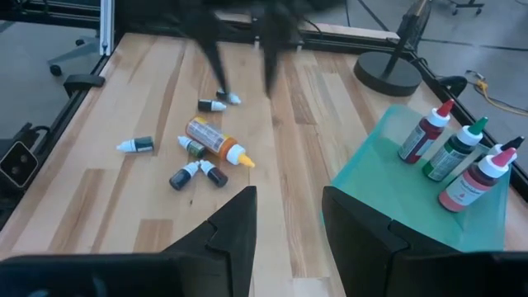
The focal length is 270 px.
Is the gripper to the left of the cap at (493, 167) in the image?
Yep
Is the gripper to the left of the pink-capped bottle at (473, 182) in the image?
Yep
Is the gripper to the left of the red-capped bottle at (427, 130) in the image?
Yep
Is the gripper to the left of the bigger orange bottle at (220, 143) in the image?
Nope
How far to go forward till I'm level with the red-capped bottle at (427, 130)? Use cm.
29.1
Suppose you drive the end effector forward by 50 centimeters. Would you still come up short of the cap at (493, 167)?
Nope
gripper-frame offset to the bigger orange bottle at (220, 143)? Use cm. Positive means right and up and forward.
(-7.4, -7.0, 26.4)
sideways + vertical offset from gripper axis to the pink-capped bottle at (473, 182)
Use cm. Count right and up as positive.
(26.4, -10.7)
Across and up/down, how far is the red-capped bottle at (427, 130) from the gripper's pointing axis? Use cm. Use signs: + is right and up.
(23.5, -5.8)
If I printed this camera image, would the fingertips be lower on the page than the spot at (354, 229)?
Nope
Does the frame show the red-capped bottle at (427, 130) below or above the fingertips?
Above
